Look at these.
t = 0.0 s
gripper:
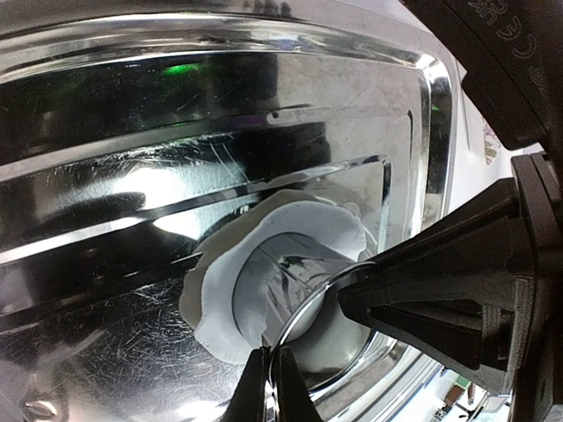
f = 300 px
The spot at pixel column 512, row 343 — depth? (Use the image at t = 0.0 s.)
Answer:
7 centimetres.
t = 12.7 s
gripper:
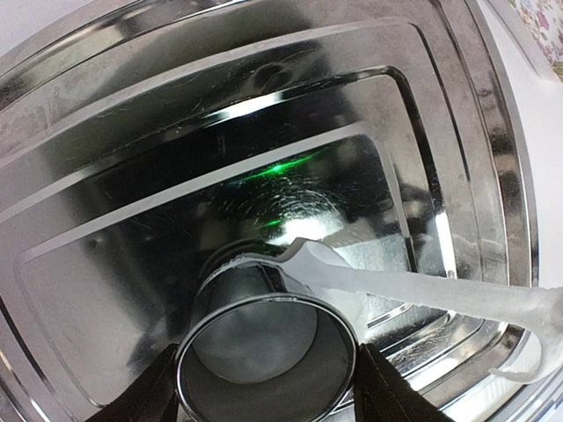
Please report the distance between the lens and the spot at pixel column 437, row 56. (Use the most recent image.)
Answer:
12 centimetres.
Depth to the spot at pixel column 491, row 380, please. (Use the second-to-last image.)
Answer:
7 centimetres.
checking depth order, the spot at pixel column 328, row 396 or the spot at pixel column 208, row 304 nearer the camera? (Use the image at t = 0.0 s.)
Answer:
The spot at pixel column 208, row 304.
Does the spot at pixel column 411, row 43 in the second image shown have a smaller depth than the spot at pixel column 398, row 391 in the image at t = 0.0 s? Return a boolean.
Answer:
True
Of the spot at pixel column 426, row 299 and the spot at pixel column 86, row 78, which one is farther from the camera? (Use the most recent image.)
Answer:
The spot at pixel column 86, row 78.
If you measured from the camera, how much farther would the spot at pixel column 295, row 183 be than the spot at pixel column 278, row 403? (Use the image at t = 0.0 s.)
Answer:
5 centimetres.
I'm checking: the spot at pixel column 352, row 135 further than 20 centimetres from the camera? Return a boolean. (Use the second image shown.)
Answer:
False
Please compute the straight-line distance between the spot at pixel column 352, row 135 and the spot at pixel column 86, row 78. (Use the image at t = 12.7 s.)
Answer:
11 centimetres.
